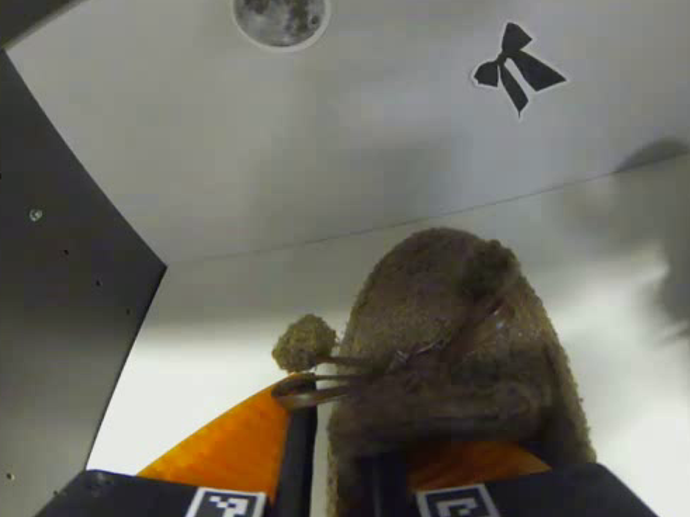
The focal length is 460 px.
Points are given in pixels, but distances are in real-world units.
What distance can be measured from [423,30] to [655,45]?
0.12 metres

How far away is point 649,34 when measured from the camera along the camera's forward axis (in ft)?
0.52

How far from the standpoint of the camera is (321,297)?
254 millimetres

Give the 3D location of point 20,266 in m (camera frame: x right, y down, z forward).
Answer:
(-0.169, 0.015, 0.193)

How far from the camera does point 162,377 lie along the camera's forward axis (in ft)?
0.81

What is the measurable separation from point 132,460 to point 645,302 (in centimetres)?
27.0

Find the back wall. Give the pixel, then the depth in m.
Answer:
[395, 118], 0.208 m

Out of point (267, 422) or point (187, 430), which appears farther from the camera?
point (187, 430)

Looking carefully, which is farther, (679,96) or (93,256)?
(93,256)

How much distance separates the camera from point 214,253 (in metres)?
0.30

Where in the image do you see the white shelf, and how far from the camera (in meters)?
[648,301], 0.174 meters

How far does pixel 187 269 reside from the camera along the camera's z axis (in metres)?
0.31

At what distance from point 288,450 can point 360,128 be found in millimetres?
169

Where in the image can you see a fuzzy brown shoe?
(444, 329)

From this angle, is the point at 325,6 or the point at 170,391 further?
the point at 170,391

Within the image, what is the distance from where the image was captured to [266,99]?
0.659 ft

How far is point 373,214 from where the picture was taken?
261 millimetres

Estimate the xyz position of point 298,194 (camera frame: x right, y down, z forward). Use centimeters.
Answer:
(-2.6, -4.1, 25.0)

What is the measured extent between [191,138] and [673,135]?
0.28 m

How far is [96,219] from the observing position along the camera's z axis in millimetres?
254
